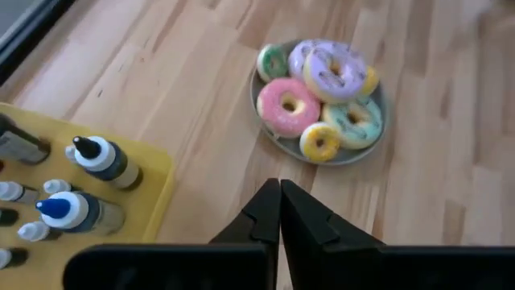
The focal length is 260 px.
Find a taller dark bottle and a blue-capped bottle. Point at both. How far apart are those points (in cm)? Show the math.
Taller dark bottle: at (100, 157), depth ≈ 21.8 cm
Blue-capped bottle: at (76, 213), depth ≈ 20.0 cm
Offset across the image ≈ 4.3 cm
Depth offset = 21.8 − 20.0 = 1.8 cm
Total distance = √(offset across the image² + depth offset²) = √(4.3² + 1.8²) = 4.7 cm
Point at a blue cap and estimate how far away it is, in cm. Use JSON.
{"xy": [54, 208], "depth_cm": 19.3}
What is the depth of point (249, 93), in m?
0.364
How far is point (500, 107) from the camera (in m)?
0.421
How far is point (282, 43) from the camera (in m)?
0.372
